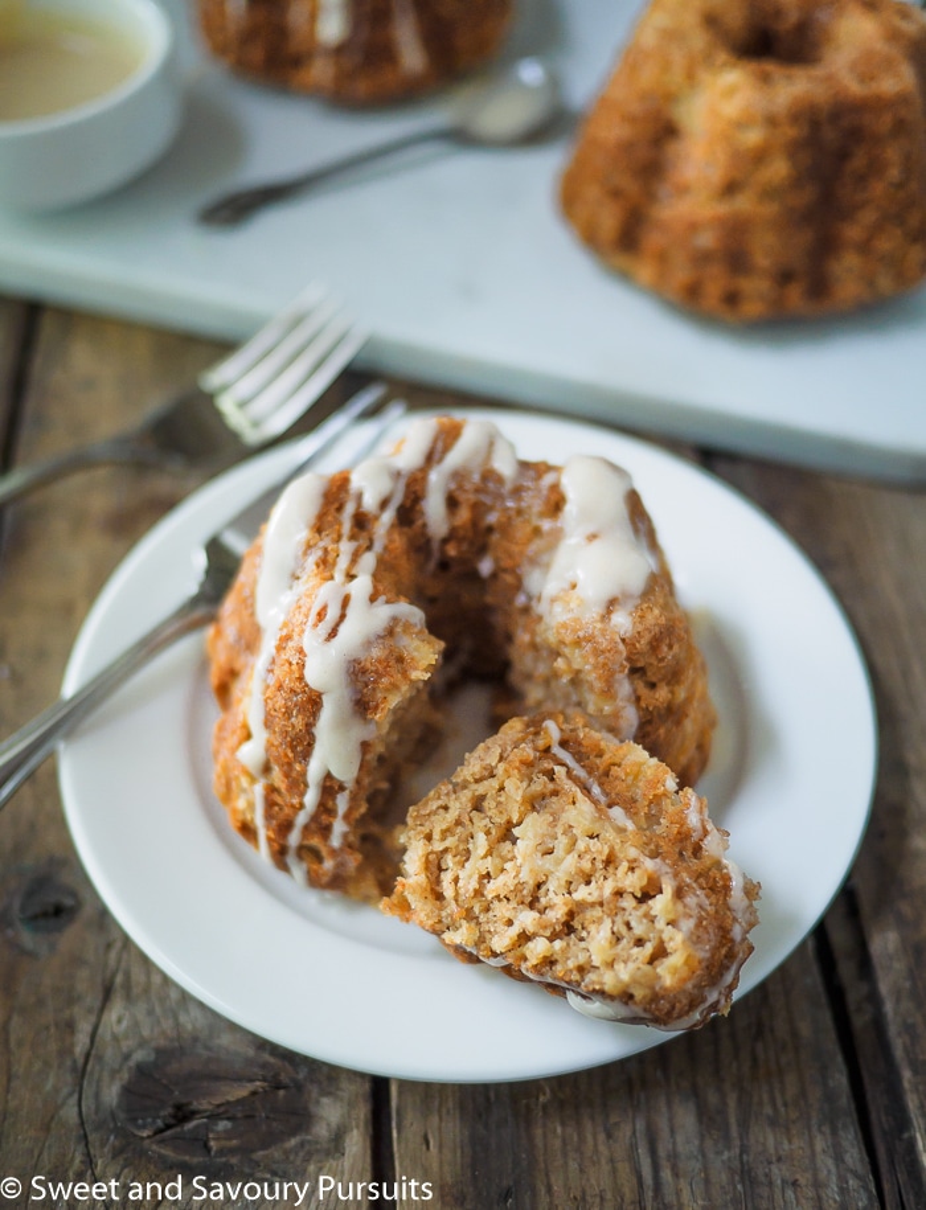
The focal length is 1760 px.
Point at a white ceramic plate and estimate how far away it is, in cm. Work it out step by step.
Position in the image: (390, 960)
Edges: (99, 881), (867, 702)
Apparent span = √((867 − 99)² + (881 − 702)²) = 789 px
True span ≈ 16.1 cm
Distance = focal length × true span ÷ apparent span = 1760 × 16.1 ÷ 789 = 35.9 cm
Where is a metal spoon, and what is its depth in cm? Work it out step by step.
Position in the image: (466, 122)
Edges: (201, 220), (558, 87)
Apparent span = √((558 − 201)² + (220 − 87)²) = 381 px
True span ≈ 11.6 cm
Distance = focal length × true span ÷ apparent span = 1760 × 11.6 ÷ 381 = 53.6 cm
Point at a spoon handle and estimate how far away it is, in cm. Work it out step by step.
Position in the image: (308, 179)
Edges: (200, 221), (451, 128)
Apparent span = √((451 − 200)² + (221 − 128)²) = 268 px
True span ≈ 7.9 cm
Distance = focal length × true span ÷ apparent span = 1760 × 7.9 ÷ 268 = 51.9 cm
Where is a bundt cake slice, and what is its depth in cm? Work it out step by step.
Position in the image: (581, 876)
Edges: (430, 794), (742, 963)
Apparent span = √((742 − 430)² + (963 − 794)²) = 355 px
True span ≈ 6.7 cm
Distance = focal length × true span ÷ apparent span = 1760 × 6.7 ÷ 355 = 33.2 cm
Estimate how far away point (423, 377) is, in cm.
48.8
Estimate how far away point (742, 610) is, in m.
0.392
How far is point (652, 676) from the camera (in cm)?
35.3
